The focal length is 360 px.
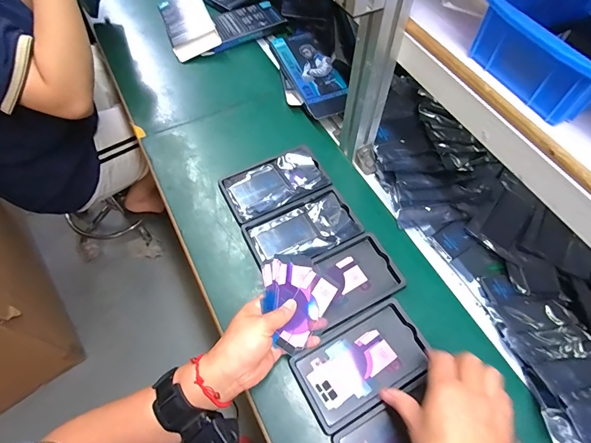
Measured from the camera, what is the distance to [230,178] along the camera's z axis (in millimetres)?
563

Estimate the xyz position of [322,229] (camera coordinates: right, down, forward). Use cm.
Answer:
(4.0, 1.2, 52.8)

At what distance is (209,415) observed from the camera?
14.67 inches

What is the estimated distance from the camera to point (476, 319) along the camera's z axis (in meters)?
0.48

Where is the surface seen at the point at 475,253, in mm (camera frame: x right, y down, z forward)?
(257, 46, 511)

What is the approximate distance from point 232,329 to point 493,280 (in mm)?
357

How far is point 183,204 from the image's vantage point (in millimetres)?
555

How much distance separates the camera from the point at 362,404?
0.41 meters

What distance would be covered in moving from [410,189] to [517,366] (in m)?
0.27

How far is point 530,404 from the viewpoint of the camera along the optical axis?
419mm

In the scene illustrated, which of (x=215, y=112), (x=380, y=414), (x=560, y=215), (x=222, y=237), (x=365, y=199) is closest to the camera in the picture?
(x=560, y=215)

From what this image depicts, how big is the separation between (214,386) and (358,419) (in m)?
0.17

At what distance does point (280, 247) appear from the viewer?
20.26 inches

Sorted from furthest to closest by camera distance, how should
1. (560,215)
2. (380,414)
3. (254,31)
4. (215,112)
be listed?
(254,31) > (215,112) > (380,414) > (560,215)

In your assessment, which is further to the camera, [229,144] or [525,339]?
[229,144]

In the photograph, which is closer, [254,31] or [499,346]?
[499,346]

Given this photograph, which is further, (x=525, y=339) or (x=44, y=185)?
(x=44, y=185)

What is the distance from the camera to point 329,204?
0.55 metres

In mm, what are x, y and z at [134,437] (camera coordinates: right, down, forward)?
(-160, 214, 355)

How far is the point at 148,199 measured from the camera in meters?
1.19

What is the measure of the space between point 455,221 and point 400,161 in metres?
0.12

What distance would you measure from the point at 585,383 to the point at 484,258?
177 mm

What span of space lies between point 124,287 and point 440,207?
3.535 feet
